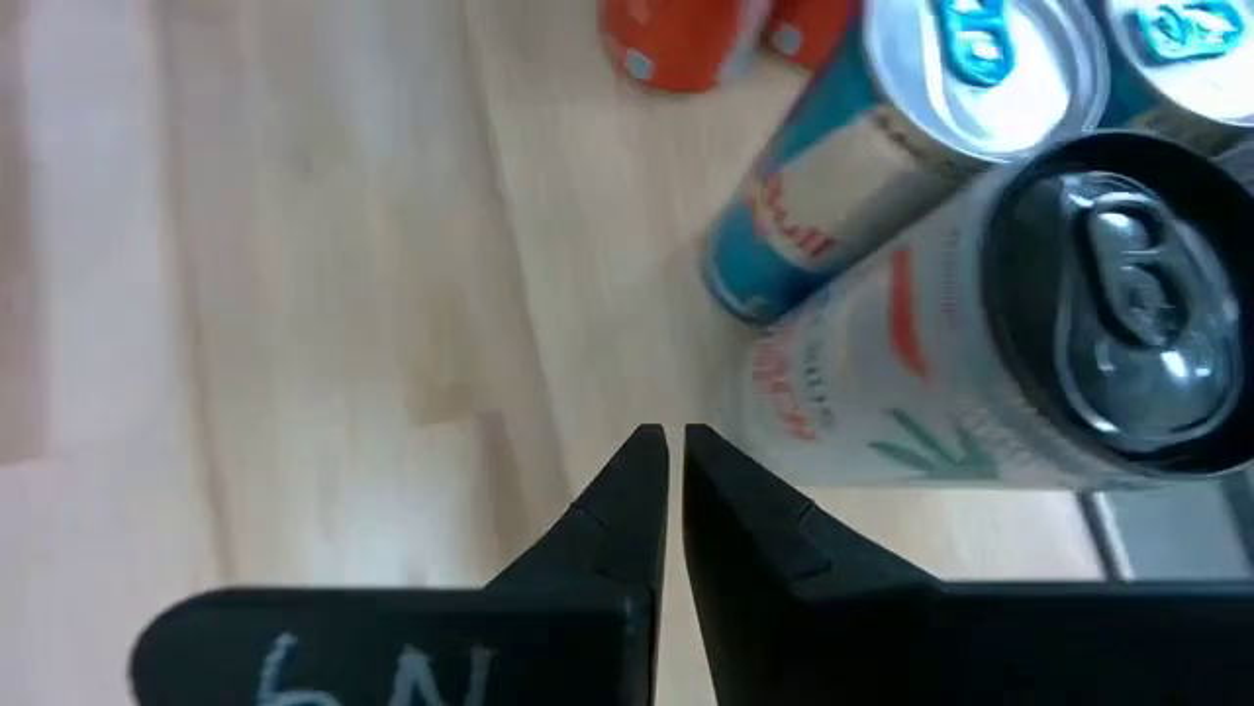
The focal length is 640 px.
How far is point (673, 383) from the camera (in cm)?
24.2
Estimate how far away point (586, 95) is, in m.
0.261
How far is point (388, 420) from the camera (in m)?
0.269
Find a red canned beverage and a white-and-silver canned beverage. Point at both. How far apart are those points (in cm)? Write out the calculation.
Red canned beverage: pixel (680, 42), depth ~ 23.0 cm
White-and-silver canned beverage: pixel (1015, 355), depth ~ 10.0 cm
Offset in the image plane ~ 12.0 cm
Depth offset = 23.0 - 10.0 = 13.0 cm
Distance = sqrt(offset in the image plane**2 + depth offset**2) = sqrt(12.0**2 + 13.0**2) = 17.7 cm
